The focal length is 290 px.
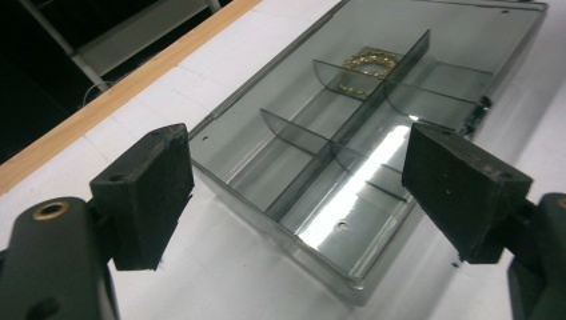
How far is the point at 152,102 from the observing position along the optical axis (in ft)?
0.958

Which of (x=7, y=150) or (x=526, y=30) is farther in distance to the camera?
(x=7, y=150)

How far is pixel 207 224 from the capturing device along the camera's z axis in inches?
7.27

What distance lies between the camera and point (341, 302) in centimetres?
13.8

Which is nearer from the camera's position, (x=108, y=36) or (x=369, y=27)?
(x=369, y=27)

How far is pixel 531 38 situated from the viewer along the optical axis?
0.496 feet

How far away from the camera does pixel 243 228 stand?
0.577 ft

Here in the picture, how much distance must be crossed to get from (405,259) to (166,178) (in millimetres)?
118

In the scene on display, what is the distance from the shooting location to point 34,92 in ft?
4.026

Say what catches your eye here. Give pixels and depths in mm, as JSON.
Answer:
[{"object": "box", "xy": [267, 216], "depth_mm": 124}]

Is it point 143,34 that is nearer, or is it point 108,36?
point 108,36

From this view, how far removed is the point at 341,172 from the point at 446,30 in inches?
4.83

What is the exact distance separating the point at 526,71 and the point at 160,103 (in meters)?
0.300

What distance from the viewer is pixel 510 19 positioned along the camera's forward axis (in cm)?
16.5

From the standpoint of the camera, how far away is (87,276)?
1.95 inches

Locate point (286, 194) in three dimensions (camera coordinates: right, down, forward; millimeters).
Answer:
(1, 19, 163)

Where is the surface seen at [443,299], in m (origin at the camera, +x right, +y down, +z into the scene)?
(0.071, 0.062, 0.128)

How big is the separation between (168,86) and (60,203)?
0.852ft
